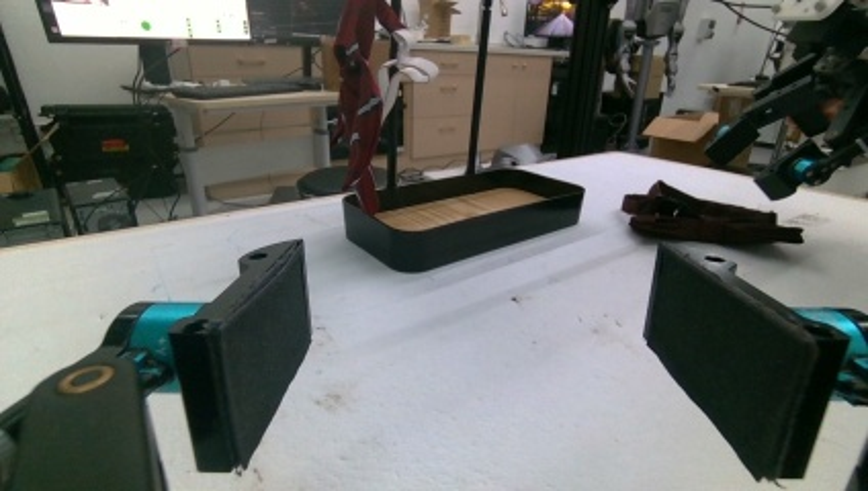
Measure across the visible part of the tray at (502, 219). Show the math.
True span ≈ 19.7 cm
Edge pixels: (351, 239), (581, 199)
Apparent span = sqrt((581 - 351)^2 + (239 - 199)^2) = 233 px
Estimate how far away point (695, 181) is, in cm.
55.7
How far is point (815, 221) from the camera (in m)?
0.425
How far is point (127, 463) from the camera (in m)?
0.044
